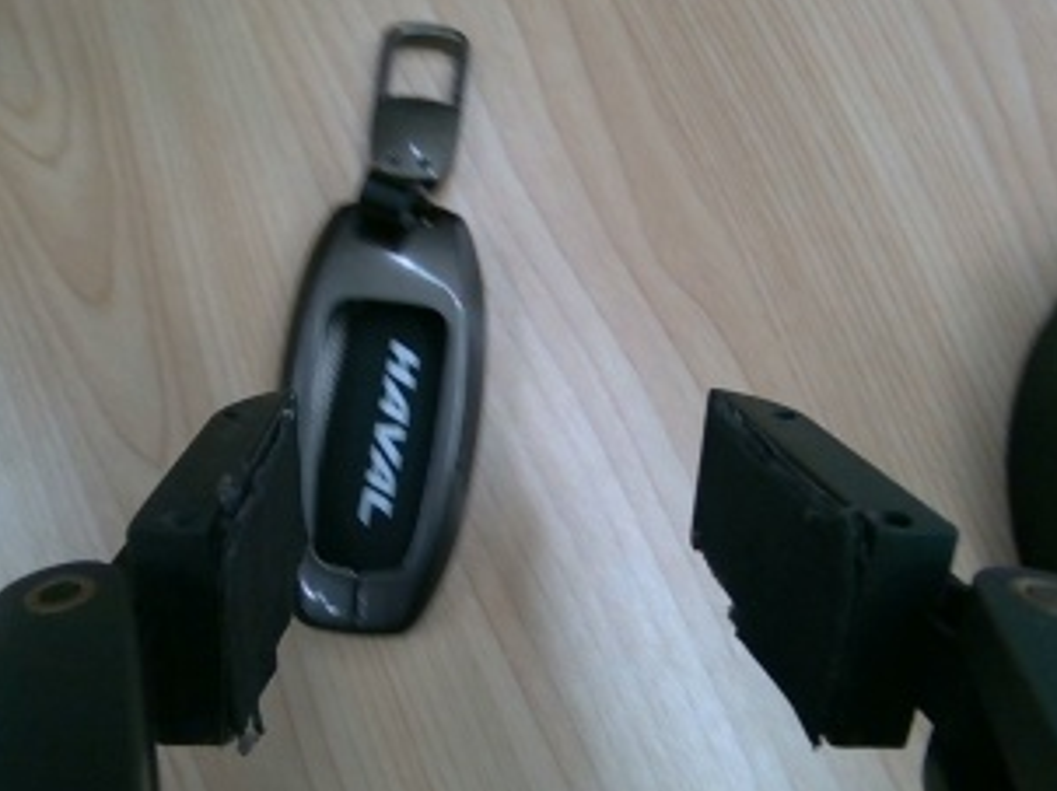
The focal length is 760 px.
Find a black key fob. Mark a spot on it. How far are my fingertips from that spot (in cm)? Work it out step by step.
Where the fingertips would meet: pixel (496, 446), depth ≈ 11.2 cm
Black key fob: pixel (390, 323), depth ≈ 15.6 cm
Ahead = object depth - fingertip depth = 15.6 - 11.2 = 4.4 cm
Right of the fingertips ≈ -1.8 cm
Down from the fingertips ≈ -2.2 cm
Distance = √(ahead² + right² + down²) = √(4.4² + (-1.8)² + (-2.2)²) = 5.2 cm
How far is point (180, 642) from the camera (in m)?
0.066
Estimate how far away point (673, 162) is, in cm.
18.2
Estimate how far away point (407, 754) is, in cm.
15.6
